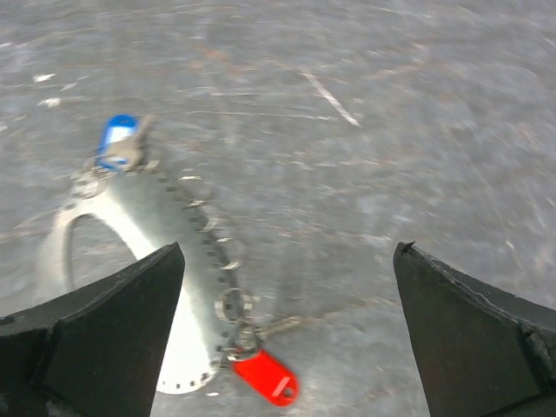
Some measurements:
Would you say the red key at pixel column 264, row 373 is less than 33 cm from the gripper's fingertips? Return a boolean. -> true
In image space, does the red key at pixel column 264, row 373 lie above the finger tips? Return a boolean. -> false
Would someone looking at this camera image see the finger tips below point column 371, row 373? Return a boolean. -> false
